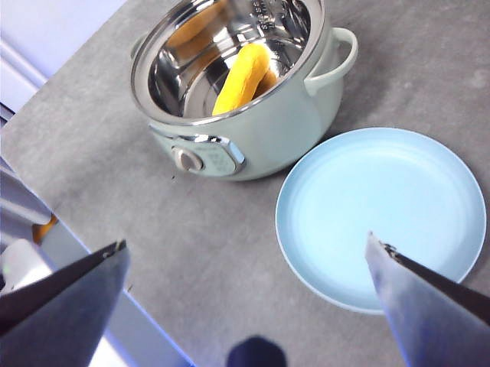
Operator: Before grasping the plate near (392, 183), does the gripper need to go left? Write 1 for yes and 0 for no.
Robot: 0
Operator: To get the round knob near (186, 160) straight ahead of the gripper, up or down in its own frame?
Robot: down
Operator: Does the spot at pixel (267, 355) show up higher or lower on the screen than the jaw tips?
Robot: lower
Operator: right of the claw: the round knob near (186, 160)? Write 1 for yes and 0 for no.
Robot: 0
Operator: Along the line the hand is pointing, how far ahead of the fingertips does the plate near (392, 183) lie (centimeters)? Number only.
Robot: 23.2
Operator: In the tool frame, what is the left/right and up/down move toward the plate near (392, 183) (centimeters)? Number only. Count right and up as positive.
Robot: 15.3, -6.4
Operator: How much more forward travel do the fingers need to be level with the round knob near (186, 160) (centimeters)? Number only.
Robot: 25.2
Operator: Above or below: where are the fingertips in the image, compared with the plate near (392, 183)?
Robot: below
